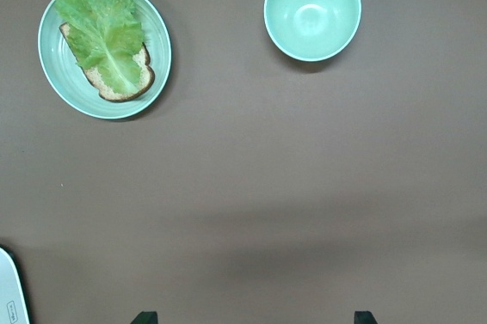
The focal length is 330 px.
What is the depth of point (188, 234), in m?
0.57
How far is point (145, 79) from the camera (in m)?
0.51
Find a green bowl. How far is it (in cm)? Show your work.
Location: (311, 18)
Edges: (265, 22), (359, 22)
Span in the image = 359 - 265 = 94 px
Physical span ≈ 13.3 cm
Distance = focal length · physical span / span in the image = 330 · 13.3 / 94 = 46.7 cm
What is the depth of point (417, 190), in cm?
55.3
